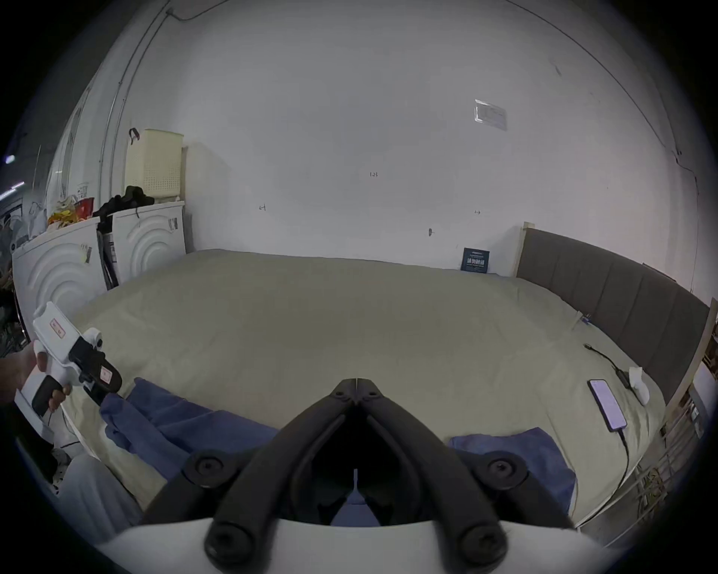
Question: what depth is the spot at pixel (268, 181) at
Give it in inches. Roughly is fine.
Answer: about 42 inches

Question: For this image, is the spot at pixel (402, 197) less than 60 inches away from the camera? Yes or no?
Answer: yes

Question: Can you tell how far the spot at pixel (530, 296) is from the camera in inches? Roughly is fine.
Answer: about 28 inches

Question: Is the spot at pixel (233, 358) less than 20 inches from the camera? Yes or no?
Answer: yes

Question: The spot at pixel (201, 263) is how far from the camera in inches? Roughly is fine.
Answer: about 34 inches

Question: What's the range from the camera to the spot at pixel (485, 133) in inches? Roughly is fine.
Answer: about 34 inches

